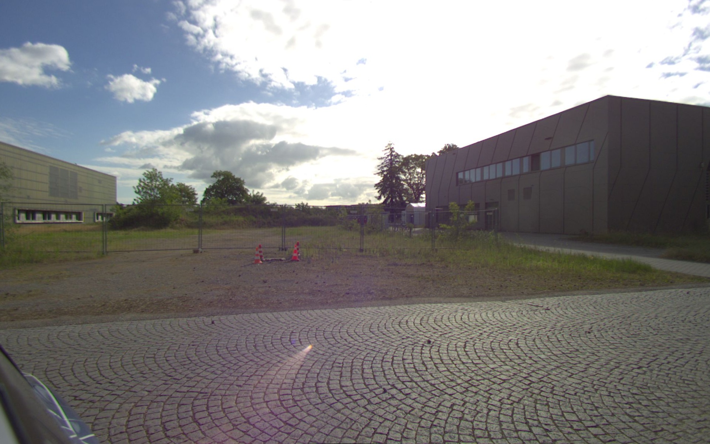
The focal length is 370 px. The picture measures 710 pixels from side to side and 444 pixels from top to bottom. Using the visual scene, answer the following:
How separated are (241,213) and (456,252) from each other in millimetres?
57926

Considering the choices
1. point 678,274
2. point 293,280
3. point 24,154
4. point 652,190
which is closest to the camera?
point 293,280

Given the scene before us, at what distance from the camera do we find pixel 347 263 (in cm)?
1232

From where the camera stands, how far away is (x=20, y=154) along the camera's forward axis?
154ft

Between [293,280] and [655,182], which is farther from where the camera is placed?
[655,182]

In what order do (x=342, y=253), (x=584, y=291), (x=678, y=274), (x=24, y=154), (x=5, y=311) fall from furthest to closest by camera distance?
1. (x=24, y=154)
2. (x=342, y=253)
3. (x=678, y=274)
4. (x=584, y=291)
5. (x=5, y=311)

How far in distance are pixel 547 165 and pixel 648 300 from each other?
32112mm

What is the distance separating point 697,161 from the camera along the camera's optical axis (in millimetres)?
28517

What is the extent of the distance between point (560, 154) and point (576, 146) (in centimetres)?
175

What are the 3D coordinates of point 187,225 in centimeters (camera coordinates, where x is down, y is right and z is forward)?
(64, -2304, 5251)

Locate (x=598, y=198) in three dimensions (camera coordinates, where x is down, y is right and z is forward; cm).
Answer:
(-160, 1833, 2720)

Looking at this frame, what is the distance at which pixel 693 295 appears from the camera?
23.9 ft

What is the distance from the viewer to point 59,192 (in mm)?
56232

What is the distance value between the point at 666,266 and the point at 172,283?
14.6 m

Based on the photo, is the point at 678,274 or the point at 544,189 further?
the point at 544,189

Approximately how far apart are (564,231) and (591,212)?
120 inches

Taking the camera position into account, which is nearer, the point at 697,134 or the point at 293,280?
the point at 293,280

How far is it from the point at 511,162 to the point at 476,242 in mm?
21299

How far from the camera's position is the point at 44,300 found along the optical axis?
6.92 meters

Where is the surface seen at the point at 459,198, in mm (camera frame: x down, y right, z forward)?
(-2723, 13676, 46095)

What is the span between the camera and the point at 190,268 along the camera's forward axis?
11.4 m

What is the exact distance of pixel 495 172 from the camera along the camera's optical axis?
39241 mm

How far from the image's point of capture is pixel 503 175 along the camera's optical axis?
3790 centimetres
